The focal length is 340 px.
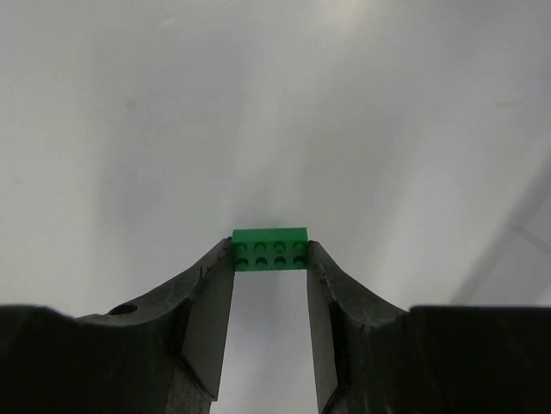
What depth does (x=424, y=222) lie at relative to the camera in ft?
0.639

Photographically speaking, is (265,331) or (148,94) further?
(265,331)

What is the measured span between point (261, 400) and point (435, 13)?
0.885 ft

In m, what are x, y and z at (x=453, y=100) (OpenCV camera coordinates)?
(0.084, -0.052, 0.166)

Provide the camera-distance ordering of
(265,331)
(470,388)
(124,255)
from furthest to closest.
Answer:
(265,331) > (124,255) > (470,388)

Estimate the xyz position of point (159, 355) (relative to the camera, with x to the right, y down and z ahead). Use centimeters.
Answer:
(-2.2, 2.7, 6.0)

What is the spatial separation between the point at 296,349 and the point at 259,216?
10.7 centimetres

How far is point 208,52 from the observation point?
0.498ft

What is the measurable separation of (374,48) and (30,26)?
15.1cm

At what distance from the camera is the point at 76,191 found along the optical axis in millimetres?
177

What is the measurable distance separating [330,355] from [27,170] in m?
0.181

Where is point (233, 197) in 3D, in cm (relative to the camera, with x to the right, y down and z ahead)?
(-2.6, -0.4, 18.3)

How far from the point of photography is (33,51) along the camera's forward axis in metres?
0.148

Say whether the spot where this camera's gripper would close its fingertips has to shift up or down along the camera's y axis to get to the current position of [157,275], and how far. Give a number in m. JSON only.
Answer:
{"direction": "down", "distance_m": 0.024}

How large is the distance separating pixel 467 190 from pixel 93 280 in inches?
8.80

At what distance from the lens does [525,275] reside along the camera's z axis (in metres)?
0.208

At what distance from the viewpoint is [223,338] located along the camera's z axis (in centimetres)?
12.3

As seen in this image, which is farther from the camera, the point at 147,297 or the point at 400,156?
the point at 400,156

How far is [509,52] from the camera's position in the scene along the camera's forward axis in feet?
0.516

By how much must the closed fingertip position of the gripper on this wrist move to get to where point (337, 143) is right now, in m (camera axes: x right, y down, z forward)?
(0.033, -0.050, 0.023)

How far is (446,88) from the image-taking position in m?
0.163

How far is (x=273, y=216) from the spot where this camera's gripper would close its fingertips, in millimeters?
41

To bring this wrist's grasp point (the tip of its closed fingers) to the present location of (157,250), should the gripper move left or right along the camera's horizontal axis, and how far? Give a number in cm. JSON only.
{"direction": "left", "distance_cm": 6.7}

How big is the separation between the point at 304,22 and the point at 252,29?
0.076 feet

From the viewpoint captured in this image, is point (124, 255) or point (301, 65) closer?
point (301, 65)

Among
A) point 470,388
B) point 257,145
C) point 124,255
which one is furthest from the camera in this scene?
point 124,255

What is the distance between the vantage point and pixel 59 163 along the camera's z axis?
0.559ft
